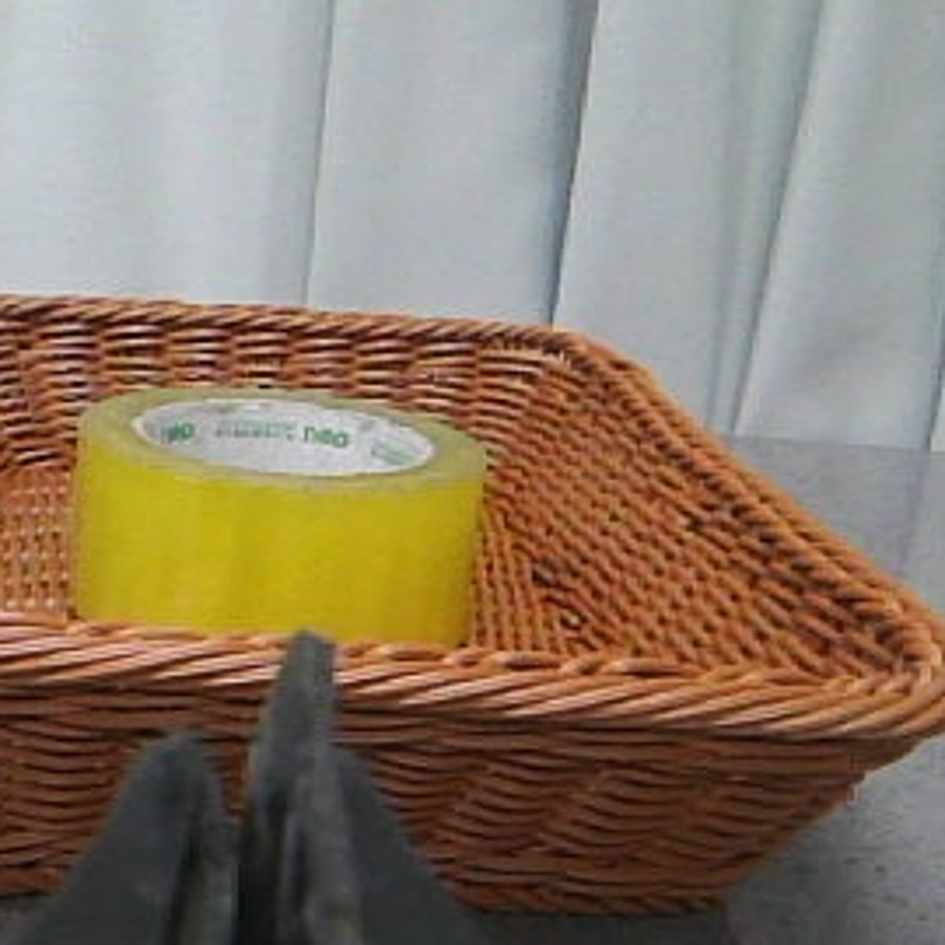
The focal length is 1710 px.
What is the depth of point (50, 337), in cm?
61.3
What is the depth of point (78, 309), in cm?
61.4
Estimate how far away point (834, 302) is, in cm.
80.5
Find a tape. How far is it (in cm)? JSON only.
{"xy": [232, 505], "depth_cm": 40.4}
